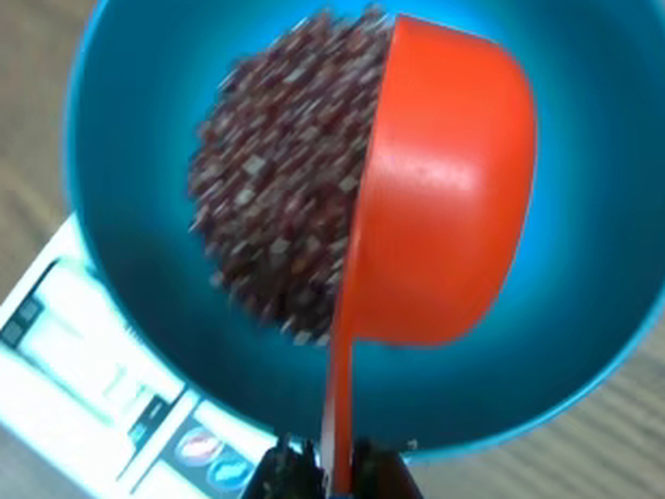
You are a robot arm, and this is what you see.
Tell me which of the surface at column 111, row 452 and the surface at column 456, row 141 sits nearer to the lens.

The surface at column 456, row 141.

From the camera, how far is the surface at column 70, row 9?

28.9cm.

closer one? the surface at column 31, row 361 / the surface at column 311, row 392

The surface at column 311, row 392.

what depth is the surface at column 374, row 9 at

24.3cm.

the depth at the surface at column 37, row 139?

28.4cm.

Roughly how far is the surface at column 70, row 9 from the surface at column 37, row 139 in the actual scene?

5.6cm.

